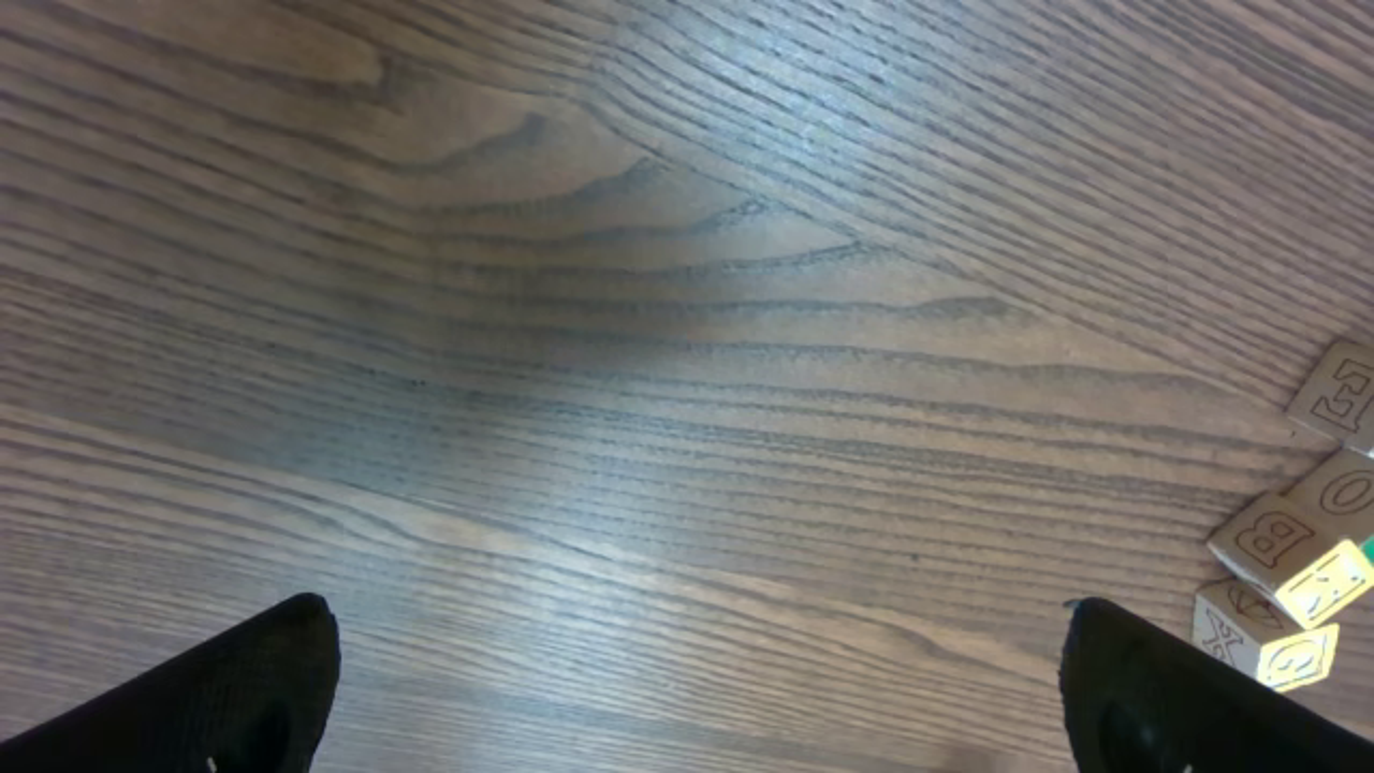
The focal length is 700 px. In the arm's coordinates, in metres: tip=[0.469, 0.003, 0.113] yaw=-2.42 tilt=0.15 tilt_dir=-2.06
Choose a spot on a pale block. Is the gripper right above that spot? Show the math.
Pale block: pixel (1334, 400)
Where the gripper would land: (628, 344)
Error right in the image ~ 0.232 m
Error up in the image ~ -0.022 m
Image right, in the arm's axes = (cos(yaw), sin(yaw)) = (cos(-2.42), sin(-2.42)) = (-0.751, -0.661)
Image up, in the arm's axes = (-sin(yaw), cos(yaw)) = (0.661, -0.751)
Move = error right * image right + error up * image up = 0.232 * (-0.751, -0.661) + (-0.022) * (0.661, -0.751) = (-0.189, -0.137) m
Target = tip + move = (0.469, 0.003) + (-0.189, -0.137) = (0.280, -0.134) m
Length of the move = sqrt((-0.189)**2 + (-0.137)**2) = 0.233 m
Lined up (within 0.02 m)? 0.233 >= 0.02, so no
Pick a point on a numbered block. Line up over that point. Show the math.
Numbered block: pixel (1248, 634)
Where the gripper would land: (628, 344)
Error right in the image ~ 0.225 m
Error up in the image ~ -0.112 m
Image right, in the arm's axes = (cos(yaw), sin(yaw)) = (cos(-2.42), sin(-2.42)) = (-0.751, -0.661)
Image up, in the arm's axes = (-sin(yaw), cos(yaw)) = (0.661, -0.751)
Move = error right * image right + error up * image up = 0.225 * (-0.751, -0.661) + (-0.112) * (0.661, -0.751) = (-0.243, -0.065) m
Target = tip + move = (0.469, 0.003) + (-0.243, -0.065) = (0.226, -0.062) m
Length of the move = sqrt((-0.243)**2 + (-0.065)**2) = 0.252 m
Lined up before the move (within 0.02 m)? 0.252 >= 0.02, so no
